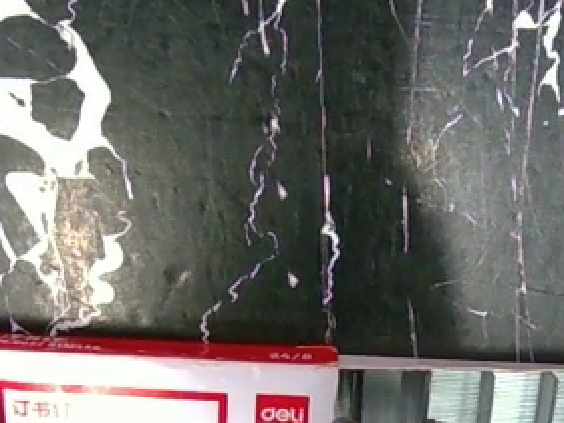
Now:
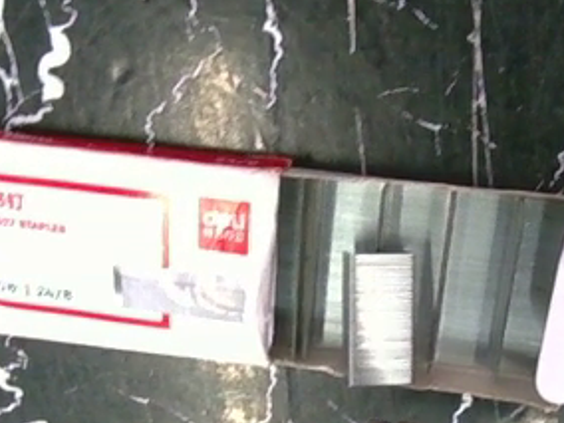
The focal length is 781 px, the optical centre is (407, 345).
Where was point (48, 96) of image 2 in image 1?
[97, 301]
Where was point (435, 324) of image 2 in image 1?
out of view
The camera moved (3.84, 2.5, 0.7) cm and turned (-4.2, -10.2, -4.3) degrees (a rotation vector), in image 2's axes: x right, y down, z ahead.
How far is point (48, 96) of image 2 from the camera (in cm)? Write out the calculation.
Same point in image 1: (97, 301)
Lens distortion: small
Without the rotation = (97, 301) rotated by (4.2, 10.2, 4.3) degrees = (253, 230)
Shift in x = 253 - 48 = 205 px
Pixels from centre = 253 - 407 = -154 px
Depth = (focal length * move right - pixels from centre * move ahead) / shift = (781 * 3.84 - (-154) * 0.7) / 205 = (2999.04 - (-107.8)) / 205 = 3106.84 / 205 = 15.2 cm
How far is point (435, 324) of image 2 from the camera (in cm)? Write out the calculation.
Same point in image 1: out of view, so can't triangulate
Depth: about 15.2 cm
